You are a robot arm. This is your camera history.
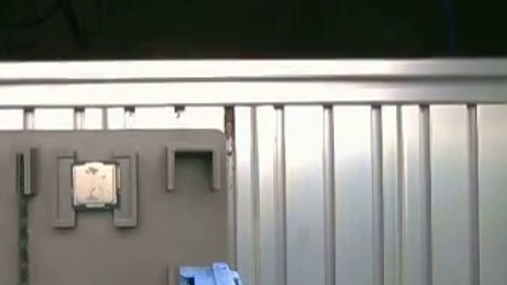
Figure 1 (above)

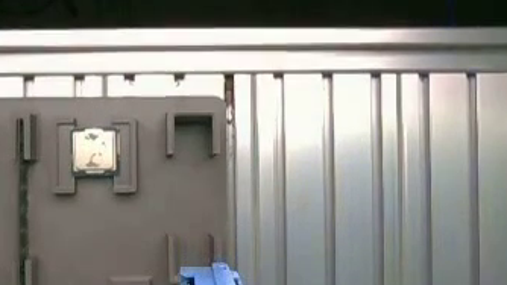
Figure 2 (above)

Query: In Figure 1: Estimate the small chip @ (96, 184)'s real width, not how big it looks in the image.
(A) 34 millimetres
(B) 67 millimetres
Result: A
